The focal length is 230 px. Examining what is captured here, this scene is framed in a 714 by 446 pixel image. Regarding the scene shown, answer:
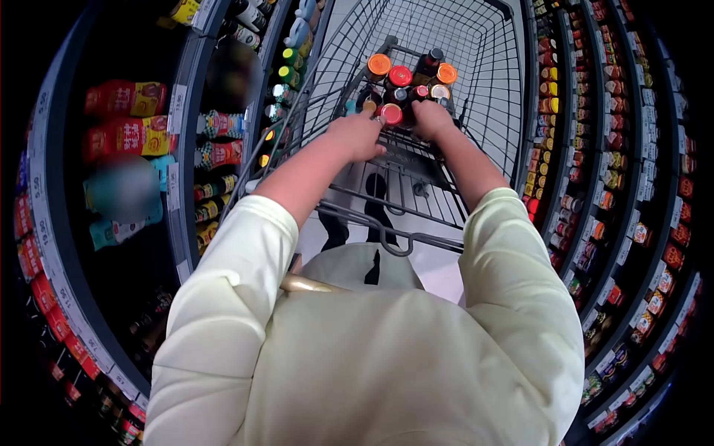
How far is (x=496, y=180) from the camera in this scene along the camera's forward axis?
0.296 meters

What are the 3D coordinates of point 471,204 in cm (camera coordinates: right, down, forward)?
(16.4, -2.2, 31.6)

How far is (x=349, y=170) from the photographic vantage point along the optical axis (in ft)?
3.862

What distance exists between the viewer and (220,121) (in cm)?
47.7

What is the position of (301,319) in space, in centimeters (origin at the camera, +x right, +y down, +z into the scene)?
(-5.9, 9.6, 19.9)

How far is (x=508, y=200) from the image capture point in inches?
10.16

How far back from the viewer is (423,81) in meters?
0.565

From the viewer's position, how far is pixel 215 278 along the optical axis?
0.145 m

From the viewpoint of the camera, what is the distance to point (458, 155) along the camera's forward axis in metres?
0.350

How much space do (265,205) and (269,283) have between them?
7.2 cm

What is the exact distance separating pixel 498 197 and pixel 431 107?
256mm

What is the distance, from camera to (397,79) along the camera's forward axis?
21.23 inches

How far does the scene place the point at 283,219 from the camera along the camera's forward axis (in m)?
0.205

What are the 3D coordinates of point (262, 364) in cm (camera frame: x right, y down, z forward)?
(-8.3, 12.0, 14.6)
